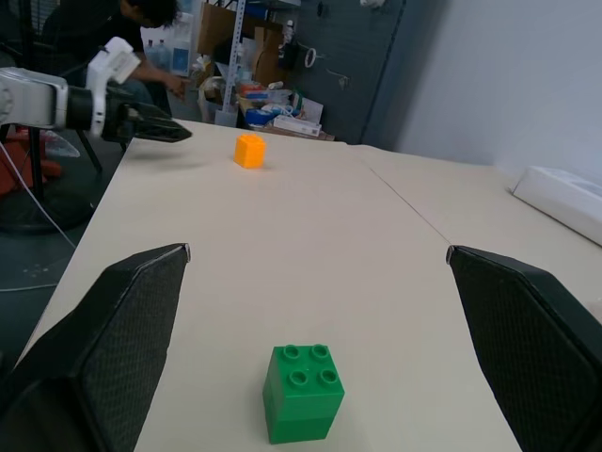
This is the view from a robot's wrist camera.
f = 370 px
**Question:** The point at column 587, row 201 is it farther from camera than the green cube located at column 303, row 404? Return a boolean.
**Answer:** True

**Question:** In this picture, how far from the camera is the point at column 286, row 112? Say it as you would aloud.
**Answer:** Fifty-nine inches

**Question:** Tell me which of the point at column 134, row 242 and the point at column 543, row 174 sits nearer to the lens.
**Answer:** The point at column 134, row 242

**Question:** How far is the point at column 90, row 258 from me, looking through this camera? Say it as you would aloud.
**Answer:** Eleven inches

